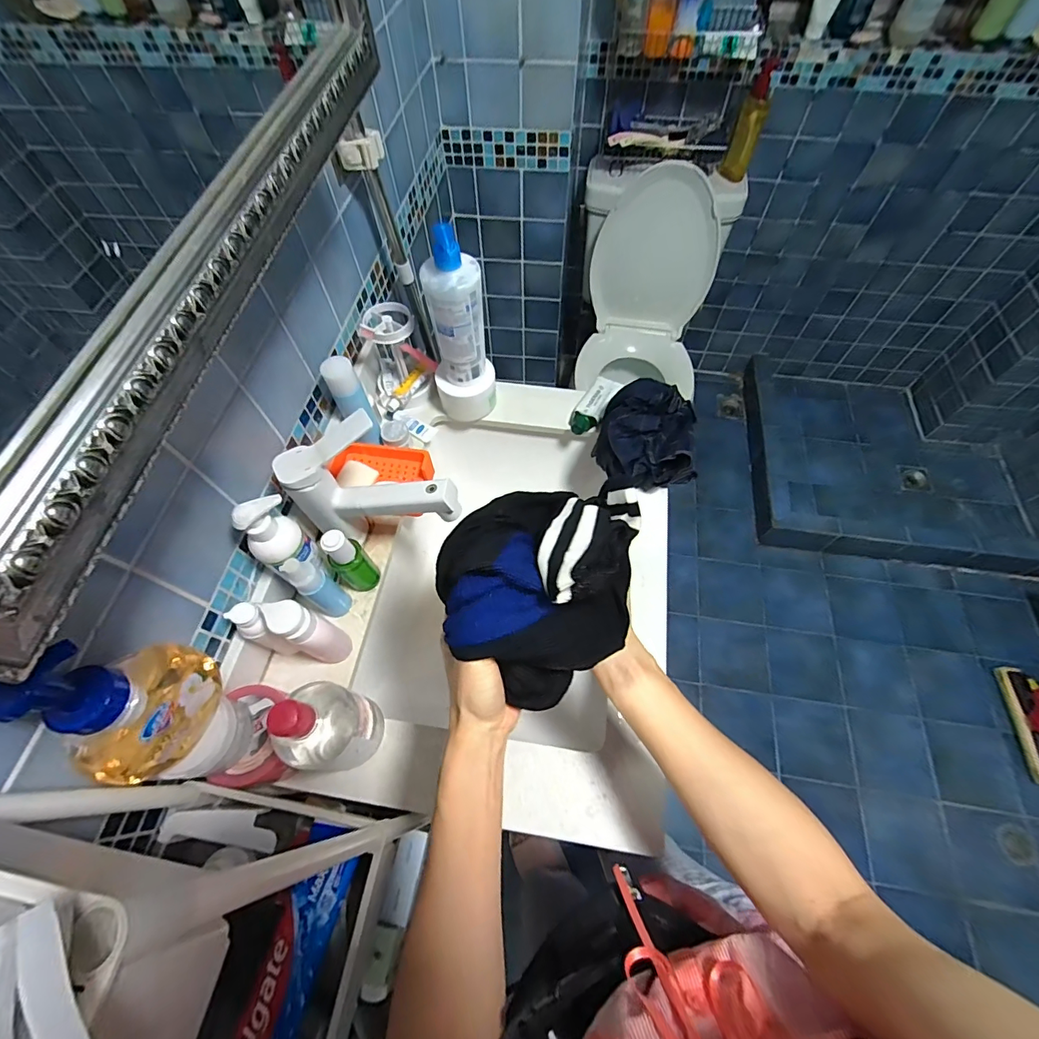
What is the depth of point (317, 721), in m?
0.40
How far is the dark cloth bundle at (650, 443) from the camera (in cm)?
63.5
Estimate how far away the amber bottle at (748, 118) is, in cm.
111.4
